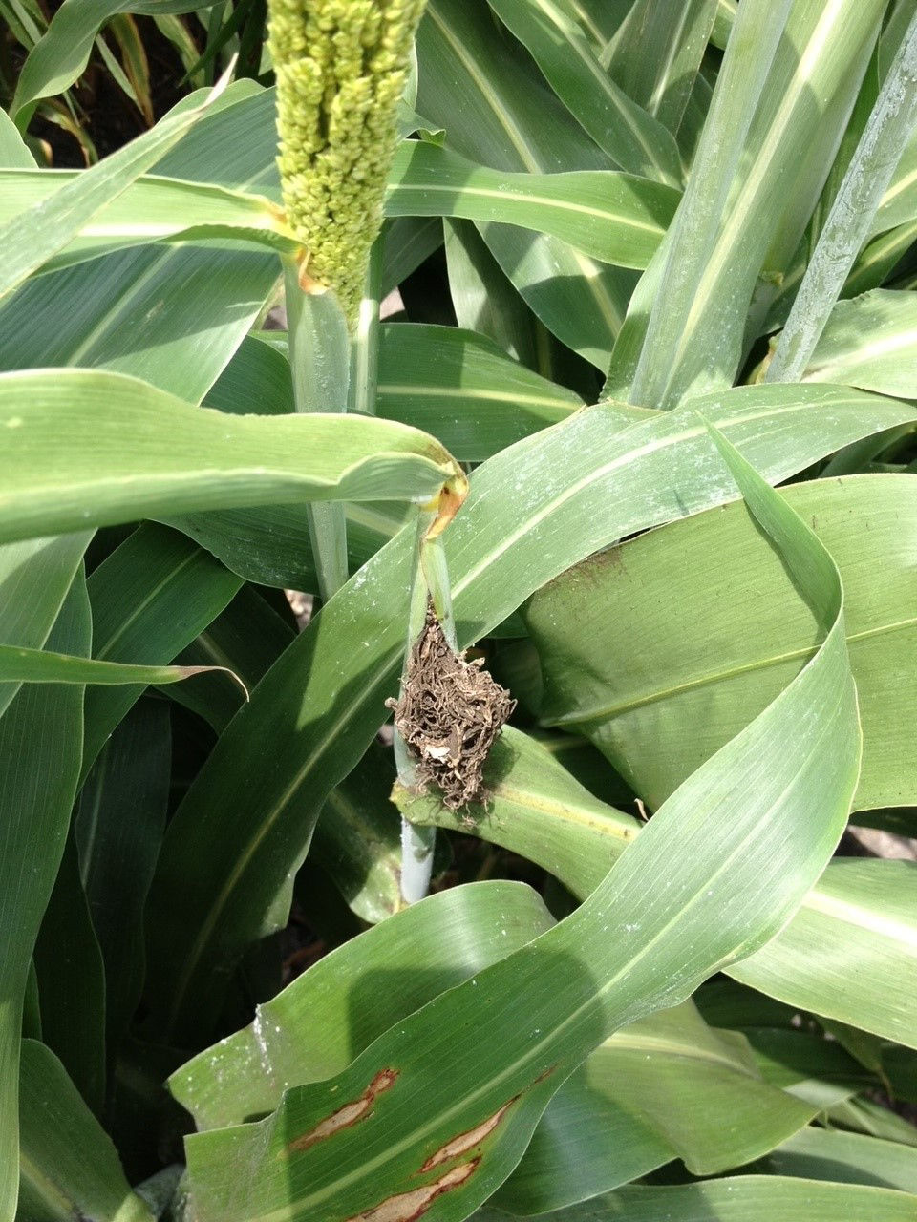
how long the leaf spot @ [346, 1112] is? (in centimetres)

5.7

